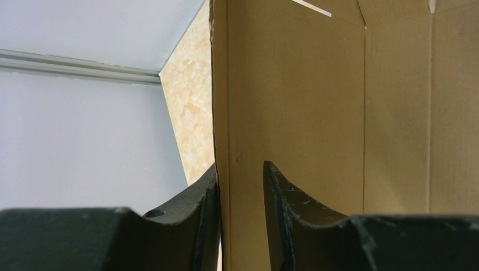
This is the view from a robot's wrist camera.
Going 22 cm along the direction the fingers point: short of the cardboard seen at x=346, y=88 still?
Nope
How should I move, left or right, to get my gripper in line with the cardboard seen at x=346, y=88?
Right, that's it.
